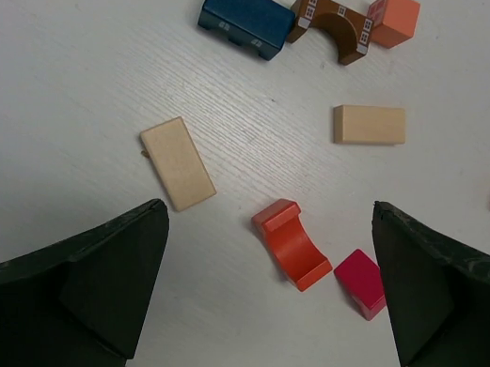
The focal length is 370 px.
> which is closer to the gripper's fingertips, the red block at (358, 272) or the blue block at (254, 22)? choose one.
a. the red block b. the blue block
b
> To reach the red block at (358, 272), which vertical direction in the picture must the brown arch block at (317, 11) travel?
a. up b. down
b
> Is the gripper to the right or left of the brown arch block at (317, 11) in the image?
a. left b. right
a
